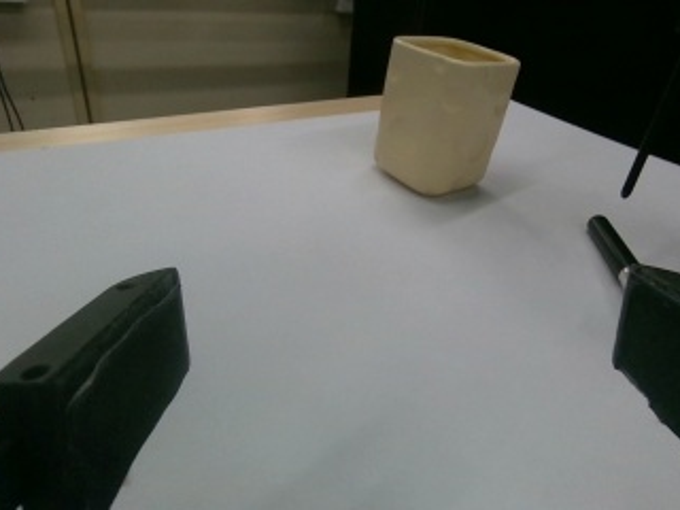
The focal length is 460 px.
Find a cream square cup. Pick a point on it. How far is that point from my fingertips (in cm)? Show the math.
Where the fingertips would meet: at (394, 286), depth ~ 11.4 cm
Cream square cup: at (449, 77), depth ~ 32.2 cm
Ahead = object depth - fingertip depth = 32.2 - 11.4 = 20.8 cm
Right of the fingertips ~ 5.6 cm
Down from the fingertips ~ -13.2 cm
Distance = sqrt(ahead**2 + right**2 + down**2) = sqrt(20.8**2 + 5.6**2 + (-13.2)**2) = 25.3 cm
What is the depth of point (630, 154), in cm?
55.3
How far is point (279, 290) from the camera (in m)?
0.259
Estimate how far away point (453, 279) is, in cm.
29.2
